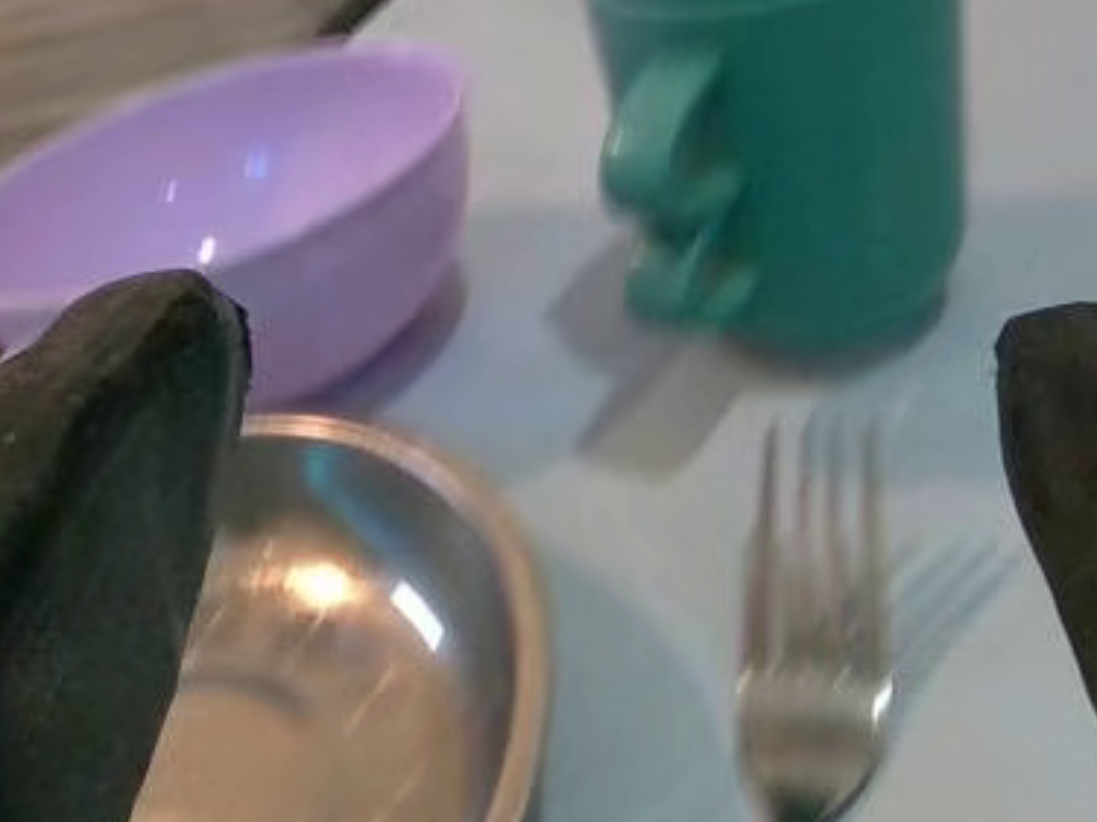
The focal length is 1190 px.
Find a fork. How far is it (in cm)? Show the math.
Location: (803, 697)
Edge pixels: (735, 697), (893, 697)
Apparent size = 893 - 735 = 158 px
Actual size ≈ 2.5 cm
Depth = focal length * actual size / apparent size = 1190 * 2.5 / 158 = 18.8 cm
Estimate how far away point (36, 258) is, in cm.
32.1
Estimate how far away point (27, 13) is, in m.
0.81
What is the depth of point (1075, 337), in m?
0.09
